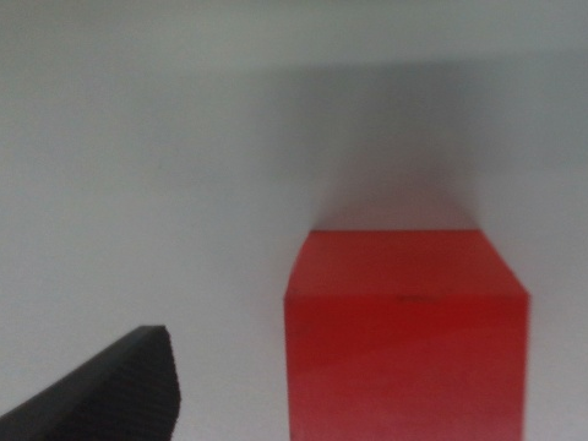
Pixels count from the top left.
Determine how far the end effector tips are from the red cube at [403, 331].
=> 13 millimetres
